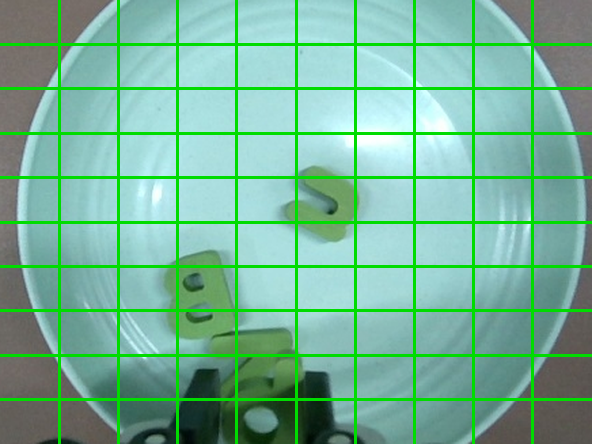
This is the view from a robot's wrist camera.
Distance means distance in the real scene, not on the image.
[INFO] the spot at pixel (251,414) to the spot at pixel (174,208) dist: 0.08 meters
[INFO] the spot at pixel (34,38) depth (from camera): 0.20 meters
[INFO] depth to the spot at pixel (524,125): 0.19 meters
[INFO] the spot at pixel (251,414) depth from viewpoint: 0.18 meters
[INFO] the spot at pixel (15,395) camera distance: 0.20 meters
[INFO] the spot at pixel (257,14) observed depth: 0.19 meters
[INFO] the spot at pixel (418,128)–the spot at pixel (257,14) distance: 0.07 meters
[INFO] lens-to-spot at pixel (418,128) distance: 0.20 meters
